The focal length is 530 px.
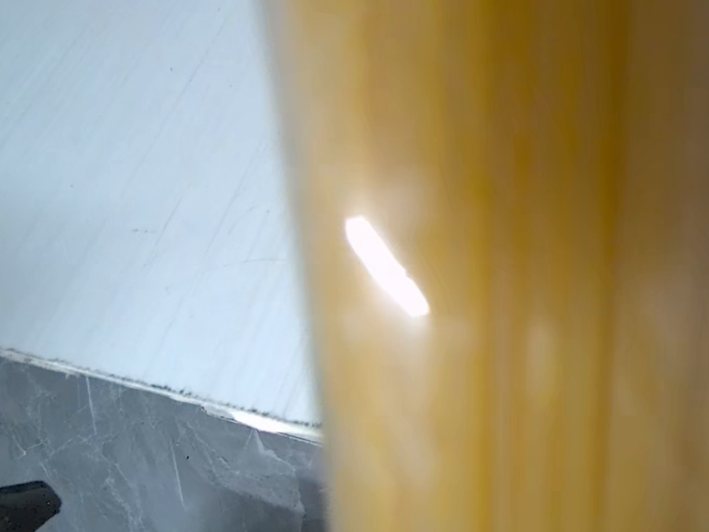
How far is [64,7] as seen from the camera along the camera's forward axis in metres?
0.258

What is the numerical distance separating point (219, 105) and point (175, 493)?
44.9 centimetres

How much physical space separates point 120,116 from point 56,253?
48 millimetres

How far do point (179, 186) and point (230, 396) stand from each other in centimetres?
7.0

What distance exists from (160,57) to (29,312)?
3.58 inches

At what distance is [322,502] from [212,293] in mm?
379

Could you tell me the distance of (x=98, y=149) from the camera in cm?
21.4

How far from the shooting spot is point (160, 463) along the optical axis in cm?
58.5

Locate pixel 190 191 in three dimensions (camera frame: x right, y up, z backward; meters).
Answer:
(-0.045, 0.022, -0.191)

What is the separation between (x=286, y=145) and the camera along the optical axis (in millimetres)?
176

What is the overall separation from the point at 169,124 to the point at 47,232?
0.046 m

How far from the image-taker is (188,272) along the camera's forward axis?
0.177 m

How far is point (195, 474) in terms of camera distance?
565 millimetres

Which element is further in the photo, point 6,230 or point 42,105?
point 42,105

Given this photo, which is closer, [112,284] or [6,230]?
[112,284]

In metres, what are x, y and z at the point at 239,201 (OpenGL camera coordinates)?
(-0.031, 0.018, -0.181)

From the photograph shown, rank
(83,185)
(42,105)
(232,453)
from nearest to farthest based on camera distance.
(83,185) → (42,105) → (232,453)

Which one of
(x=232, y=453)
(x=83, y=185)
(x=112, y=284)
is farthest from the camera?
(x=232, y=453)

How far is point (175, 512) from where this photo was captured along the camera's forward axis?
557mm

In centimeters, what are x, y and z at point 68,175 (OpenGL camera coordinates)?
(-8.5, 2.7, -21.4)

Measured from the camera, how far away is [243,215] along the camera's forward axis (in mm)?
178

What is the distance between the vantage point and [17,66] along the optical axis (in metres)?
0.249
